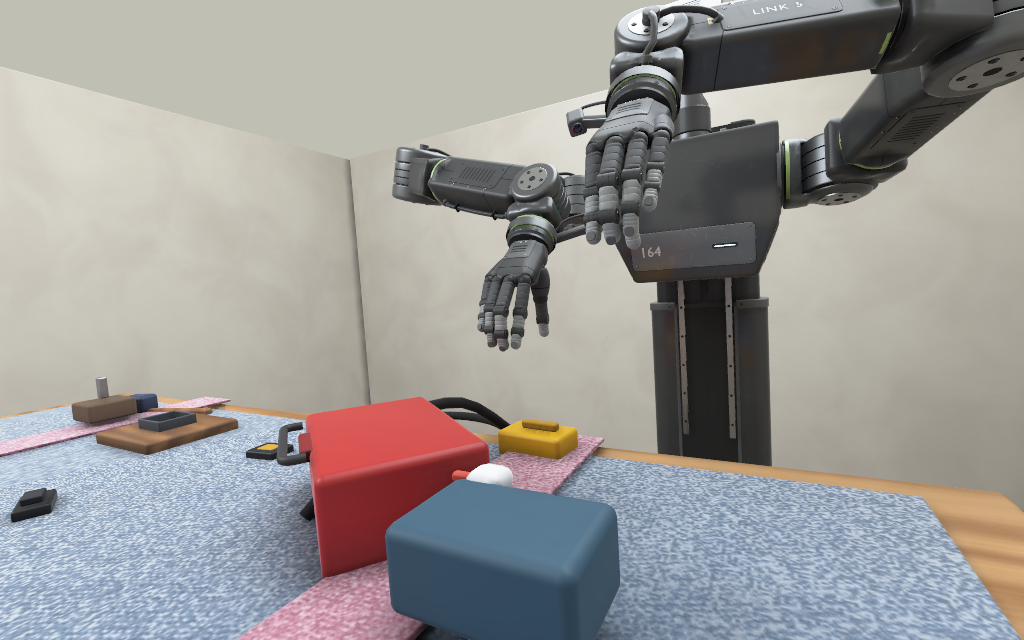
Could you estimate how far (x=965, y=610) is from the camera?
10.97 inches

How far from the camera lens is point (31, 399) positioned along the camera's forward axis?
1.639 meters

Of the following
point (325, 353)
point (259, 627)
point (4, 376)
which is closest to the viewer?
point (259, 627)

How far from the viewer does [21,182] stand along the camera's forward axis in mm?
1629

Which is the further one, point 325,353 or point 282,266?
point 325,353

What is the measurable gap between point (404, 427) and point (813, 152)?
2.321ft

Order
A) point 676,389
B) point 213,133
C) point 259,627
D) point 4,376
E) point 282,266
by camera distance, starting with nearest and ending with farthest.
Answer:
1. point 259,627
2. point 676,389
3. point 4,376
4. point 213,133
5. point 282,266

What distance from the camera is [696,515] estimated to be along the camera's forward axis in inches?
16.09

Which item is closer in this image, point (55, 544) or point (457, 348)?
point (55, 544)

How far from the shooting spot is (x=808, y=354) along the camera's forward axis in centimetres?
182.4

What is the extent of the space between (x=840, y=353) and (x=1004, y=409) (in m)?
0.489

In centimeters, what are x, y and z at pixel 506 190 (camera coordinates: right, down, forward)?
(-0.7, -17.6, 63.1)

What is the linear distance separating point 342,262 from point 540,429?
2.566 m

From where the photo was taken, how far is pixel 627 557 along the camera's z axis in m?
0.353

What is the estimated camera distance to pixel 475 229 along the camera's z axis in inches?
98.55

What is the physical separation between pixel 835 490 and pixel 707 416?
1.748 ft

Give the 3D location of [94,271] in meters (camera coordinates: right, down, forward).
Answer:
(-1.618, -0.188, 1.800)

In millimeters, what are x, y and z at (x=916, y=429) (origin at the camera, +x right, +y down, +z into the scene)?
(1467, 397, 1685)

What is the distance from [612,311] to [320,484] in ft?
6.400

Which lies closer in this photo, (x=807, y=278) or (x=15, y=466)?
(x=15, y=466)

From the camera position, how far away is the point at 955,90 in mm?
441

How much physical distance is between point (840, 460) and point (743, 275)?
1514mm

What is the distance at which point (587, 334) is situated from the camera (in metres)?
2.254
